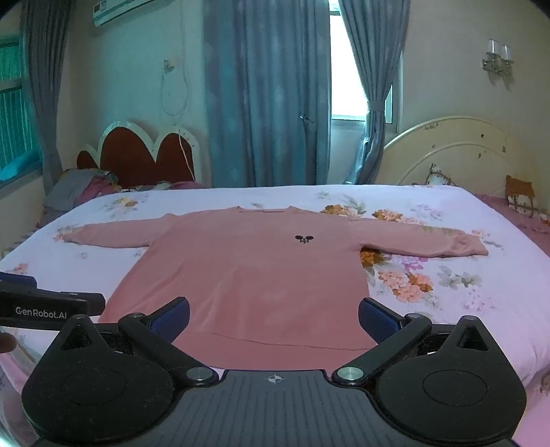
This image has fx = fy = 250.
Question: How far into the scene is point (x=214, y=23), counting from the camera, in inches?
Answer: 49.9

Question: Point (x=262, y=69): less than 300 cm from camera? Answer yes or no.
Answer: yes

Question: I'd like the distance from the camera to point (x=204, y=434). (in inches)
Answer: 1.5

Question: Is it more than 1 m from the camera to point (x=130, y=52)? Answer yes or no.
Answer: yes

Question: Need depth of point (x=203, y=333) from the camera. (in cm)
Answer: 36.7

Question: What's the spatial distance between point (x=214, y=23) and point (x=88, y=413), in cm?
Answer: 197.1

